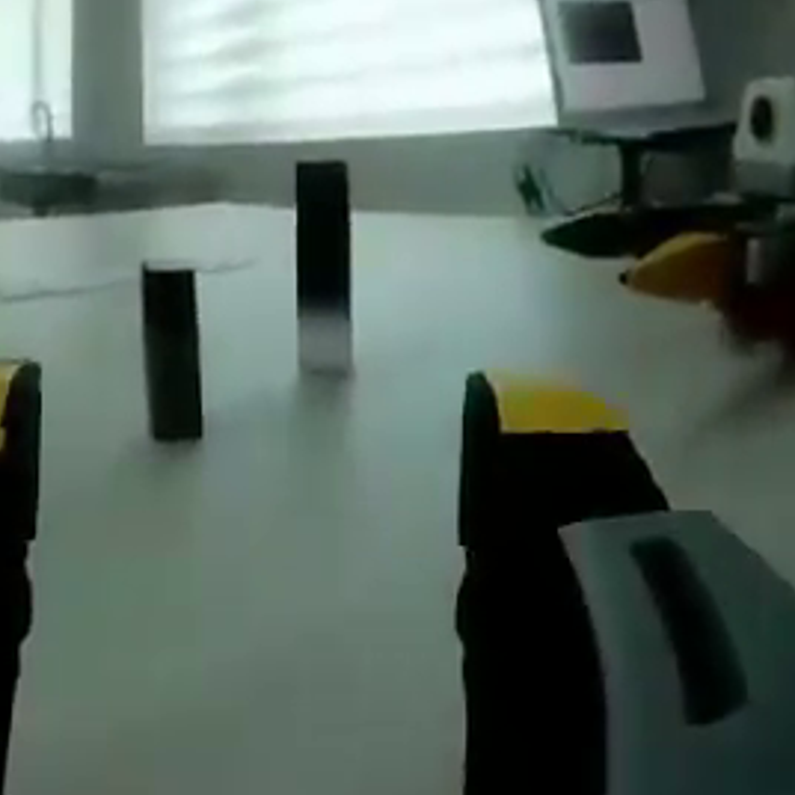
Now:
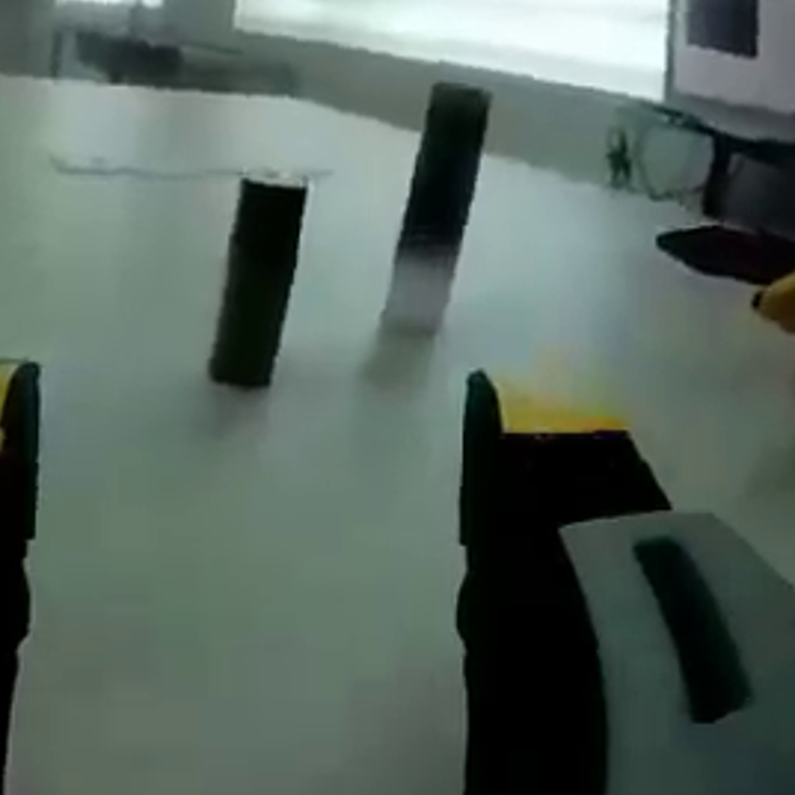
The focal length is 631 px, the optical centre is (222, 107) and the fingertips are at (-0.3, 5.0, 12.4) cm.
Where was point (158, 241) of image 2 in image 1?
[96, 344]
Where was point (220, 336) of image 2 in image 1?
[151, 402]
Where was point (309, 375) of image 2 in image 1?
[237, 422]
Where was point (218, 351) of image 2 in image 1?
[151, 415]
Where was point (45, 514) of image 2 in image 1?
[46, 517]
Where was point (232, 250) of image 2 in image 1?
[146, 330]
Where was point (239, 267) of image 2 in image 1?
[153, 342]
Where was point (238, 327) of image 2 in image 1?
[164, 391]
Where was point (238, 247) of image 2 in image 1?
[150, 327]
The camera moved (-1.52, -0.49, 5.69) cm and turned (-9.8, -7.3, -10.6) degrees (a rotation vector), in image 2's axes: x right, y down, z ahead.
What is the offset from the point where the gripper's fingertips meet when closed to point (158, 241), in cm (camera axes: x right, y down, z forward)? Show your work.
Same point in image 1: (96, 344)
Lens distortion: too large to triangulate
Estimated depth ≈ 38.2 cm
Right of the camera ≈ -3.9 cm
Down from the camera ≈ 8.3 cm
From the fingertips = (right, down, depth) - fingertips = (-3.9, 8.3, 38.2) - (-0.3, 5.0, 12.4) = (-3.6, 3.3, 25.8) cm
Between the fingers? no
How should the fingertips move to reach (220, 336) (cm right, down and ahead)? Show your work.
Same point in image 1: (151, 402)
Lens distortion: too large to triangulate
Estimated depth ≈ 22.2 cm
Right of the camera ≈ 0.0 cm
Down from the camera ≈ 8.5 cm
From the fingertips = (right, down, depth) - fingertips = (0.0, 8.5, 22.2) - (-0.3, 5.0, 12.4) = (0.3, 3.5, 9.8) cm
Between the fingers? no
